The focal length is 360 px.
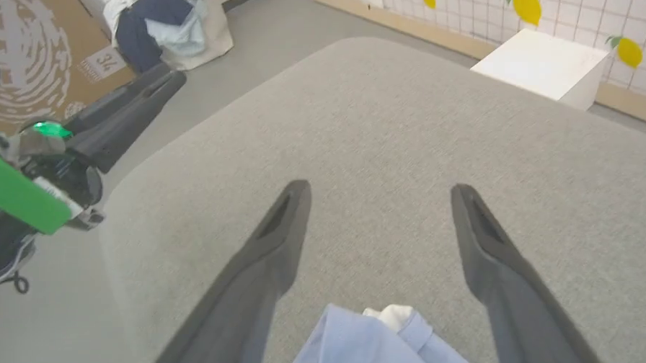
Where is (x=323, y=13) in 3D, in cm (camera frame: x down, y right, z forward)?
(-79.5, 0.4, 164.2)

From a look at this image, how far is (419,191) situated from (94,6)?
6.324ft

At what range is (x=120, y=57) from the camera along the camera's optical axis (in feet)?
5.221

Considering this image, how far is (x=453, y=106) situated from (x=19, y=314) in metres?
1.324

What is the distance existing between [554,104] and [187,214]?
1.467 ft

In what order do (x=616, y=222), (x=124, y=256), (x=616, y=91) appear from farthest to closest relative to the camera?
(x=616, y=91)
(x=124, y=256)
(x=616, y=222)

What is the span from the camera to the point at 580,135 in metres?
0.339

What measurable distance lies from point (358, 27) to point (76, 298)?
4.361 ft

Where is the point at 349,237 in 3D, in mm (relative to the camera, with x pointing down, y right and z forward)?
(52, 26, 337)

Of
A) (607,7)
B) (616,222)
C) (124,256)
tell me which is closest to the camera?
(616,222)

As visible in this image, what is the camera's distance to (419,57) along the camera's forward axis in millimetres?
520

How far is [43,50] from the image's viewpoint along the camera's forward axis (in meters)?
1.441

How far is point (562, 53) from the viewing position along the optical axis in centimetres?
75.2

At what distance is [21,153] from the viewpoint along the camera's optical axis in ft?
0.827

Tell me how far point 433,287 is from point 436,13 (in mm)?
1055

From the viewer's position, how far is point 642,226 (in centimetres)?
25.9

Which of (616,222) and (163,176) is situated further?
(163,176)

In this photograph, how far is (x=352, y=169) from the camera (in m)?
0.393

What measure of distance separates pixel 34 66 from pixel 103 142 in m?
1.569

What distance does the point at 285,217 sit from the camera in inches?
3.78

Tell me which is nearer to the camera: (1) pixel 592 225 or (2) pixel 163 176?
(1) pixel 592 225

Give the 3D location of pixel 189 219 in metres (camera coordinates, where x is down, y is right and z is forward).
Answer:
(0.043, -0.151, 0.433)

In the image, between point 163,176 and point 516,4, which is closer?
point 163,176
